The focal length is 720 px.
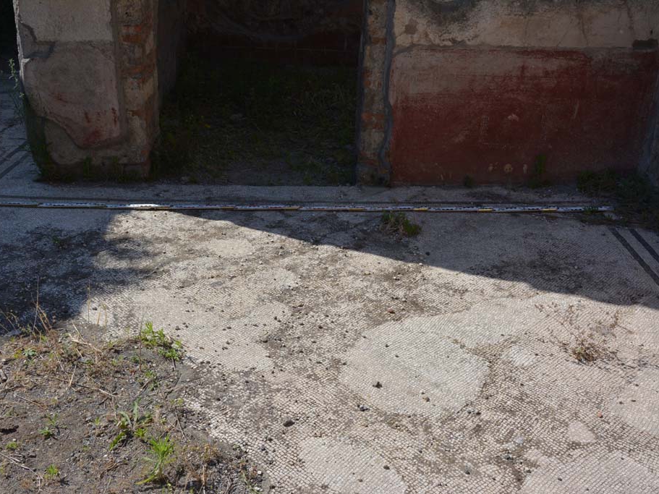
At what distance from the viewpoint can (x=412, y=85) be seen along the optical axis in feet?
14.6

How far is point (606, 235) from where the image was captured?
4123 millimetres

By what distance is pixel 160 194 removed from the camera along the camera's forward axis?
14.9 feet

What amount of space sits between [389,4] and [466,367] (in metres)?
2.30

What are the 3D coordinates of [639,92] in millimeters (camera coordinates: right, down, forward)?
(1931, -963, 4537)

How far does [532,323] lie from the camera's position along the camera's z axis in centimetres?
330

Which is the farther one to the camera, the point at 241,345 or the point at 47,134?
the point at 47,134

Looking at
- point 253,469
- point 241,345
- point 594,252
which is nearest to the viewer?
point 253,469

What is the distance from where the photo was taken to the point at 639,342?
3191 millimetres

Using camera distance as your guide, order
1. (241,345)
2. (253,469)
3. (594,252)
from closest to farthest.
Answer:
(253,469), (241,345), (594,252)

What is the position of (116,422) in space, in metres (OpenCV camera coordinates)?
(-0.76, 0.63, 2.58)

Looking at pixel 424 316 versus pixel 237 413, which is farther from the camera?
pixel 424 316

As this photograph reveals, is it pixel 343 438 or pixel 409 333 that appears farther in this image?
pixel 409 333

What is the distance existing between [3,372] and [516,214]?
9.66 feet

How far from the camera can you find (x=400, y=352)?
10.0 ft

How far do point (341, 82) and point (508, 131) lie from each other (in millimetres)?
2461

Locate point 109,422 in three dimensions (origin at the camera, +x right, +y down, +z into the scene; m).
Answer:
(-0.79, 0.63, 2.58)

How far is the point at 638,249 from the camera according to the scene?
3.97m

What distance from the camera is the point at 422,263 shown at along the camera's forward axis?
150 inches

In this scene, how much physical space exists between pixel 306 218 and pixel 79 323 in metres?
1.56

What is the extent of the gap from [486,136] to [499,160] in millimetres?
185

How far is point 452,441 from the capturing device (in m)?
2.58

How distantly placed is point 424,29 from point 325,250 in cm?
149
